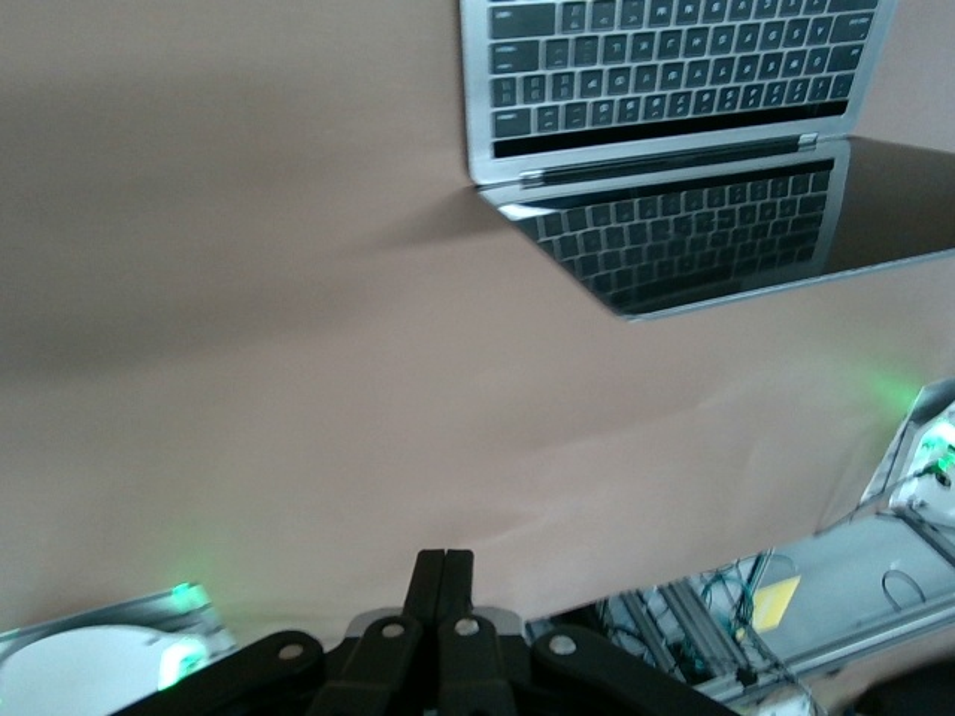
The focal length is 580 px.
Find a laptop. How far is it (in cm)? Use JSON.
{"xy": [658, 137], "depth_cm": 39.4}
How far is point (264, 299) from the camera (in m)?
0.385
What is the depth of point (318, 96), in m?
0.325
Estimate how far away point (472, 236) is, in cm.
40.3
